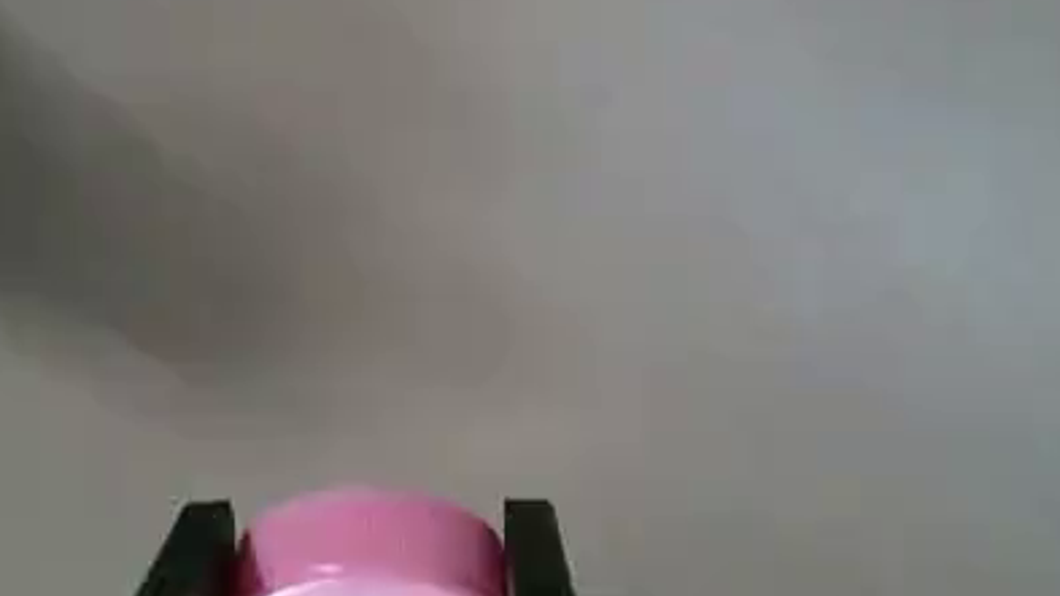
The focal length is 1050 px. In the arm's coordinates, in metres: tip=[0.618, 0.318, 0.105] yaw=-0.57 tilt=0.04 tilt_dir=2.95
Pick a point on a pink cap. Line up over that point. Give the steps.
Pink cap: pixel (373, 586)
Where the gripper would land: (375, 543)
Gap right in the picture ~ 0.002 m
Gap up in the picture ~ 0.002 m
Picture right, in the arm's axes = (cos(yaw), sin(yaw)) = (cos(-0.57), sin(-0.57)) = (0.842, -0.540)
Picture up, in the arm's axes = (-sin(yaw), cos(yaw)) = (0.540, 0.842)
Move = gap right * picture right + gap up * picture up = 0.002 * (0.842, -0.540) + 0.002 * (0.540, 0.842) = (0.003, 0.001) m
Target = tip + move = (0.618, 0.318) + (0.003, 0.001) = (0.621, 0.319) m
Distance to move = sqrt(0.003**2 + 0.001**2) = 0.003 m
Lined up already (within 0.02 m)? 0.003 < 0.02, so yes
